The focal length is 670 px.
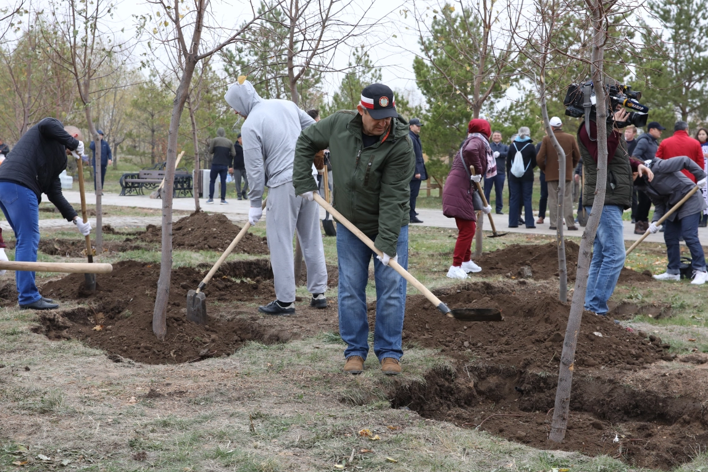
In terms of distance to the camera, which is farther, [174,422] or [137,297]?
[137,297]

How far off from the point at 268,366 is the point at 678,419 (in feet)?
8.49

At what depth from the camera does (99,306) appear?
609cm

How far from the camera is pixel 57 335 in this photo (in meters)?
5.29

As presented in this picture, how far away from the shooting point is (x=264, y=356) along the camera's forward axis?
4776 mm

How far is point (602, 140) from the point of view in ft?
11.5

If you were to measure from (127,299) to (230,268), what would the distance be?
77.3 inches

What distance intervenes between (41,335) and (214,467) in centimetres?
275

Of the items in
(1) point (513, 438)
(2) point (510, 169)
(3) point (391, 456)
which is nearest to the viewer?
(3) point (391, 456)

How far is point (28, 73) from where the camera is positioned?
16047 mm

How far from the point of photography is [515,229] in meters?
12.8

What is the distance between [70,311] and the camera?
5.87 meters

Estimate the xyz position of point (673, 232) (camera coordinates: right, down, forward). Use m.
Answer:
(3.75, -0.04, 7.95)

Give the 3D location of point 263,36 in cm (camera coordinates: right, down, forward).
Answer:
(-82, -181, 612)

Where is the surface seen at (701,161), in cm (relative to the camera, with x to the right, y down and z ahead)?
(546, -117, 1064)

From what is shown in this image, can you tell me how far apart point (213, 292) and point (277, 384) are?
296cm

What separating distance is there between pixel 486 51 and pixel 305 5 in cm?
232

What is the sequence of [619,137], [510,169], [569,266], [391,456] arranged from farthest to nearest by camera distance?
[510,169] → [569,266] → [619,137] → [391,456]

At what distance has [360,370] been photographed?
4400mm

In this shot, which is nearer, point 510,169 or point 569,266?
point 569,266

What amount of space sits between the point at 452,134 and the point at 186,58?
1502 centimetres

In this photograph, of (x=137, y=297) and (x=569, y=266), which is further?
(x=569, y=266)

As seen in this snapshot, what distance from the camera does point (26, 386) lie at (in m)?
3.95
